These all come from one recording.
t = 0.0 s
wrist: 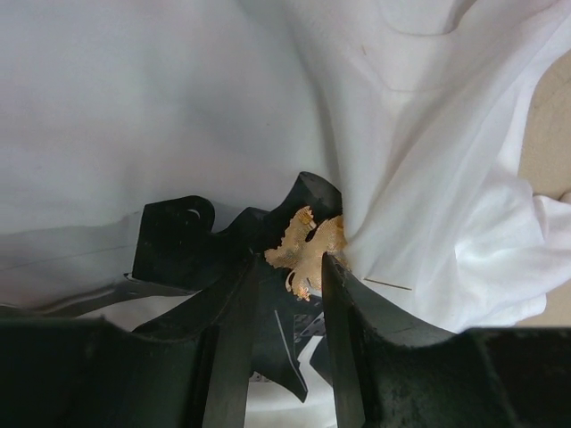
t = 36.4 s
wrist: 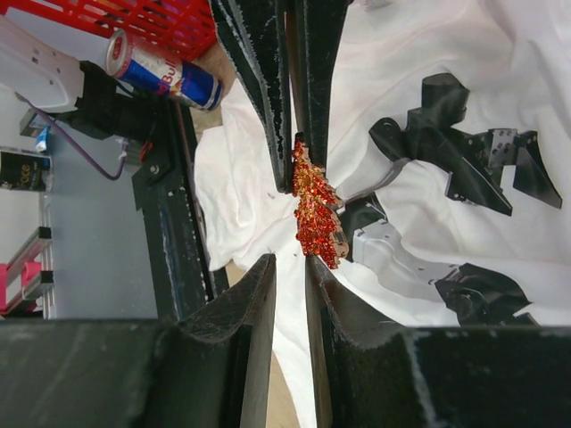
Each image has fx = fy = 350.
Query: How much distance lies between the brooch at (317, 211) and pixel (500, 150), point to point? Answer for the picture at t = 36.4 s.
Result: Around 20.2 cm, point to point.
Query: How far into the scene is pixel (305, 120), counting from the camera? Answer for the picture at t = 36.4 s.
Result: Looks like 11.5 cm.
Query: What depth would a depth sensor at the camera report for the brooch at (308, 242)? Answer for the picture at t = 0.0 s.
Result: 15.6 cm or so.
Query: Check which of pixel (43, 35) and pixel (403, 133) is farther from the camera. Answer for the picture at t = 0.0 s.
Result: Pixel (403, 133) is deeper.
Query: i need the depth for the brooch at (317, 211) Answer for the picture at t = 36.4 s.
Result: It's about 11.2 cm away.
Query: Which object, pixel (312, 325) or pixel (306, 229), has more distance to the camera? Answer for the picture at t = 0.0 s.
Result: Pixel (312, 325), I'd say.
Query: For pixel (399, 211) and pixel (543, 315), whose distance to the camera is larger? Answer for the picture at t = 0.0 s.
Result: Probably pixel (543, 315).
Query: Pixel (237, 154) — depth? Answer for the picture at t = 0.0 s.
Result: Looks like 12.7 cm.
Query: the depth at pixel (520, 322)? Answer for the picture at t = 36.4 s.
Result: I'd say 23.4 cm.
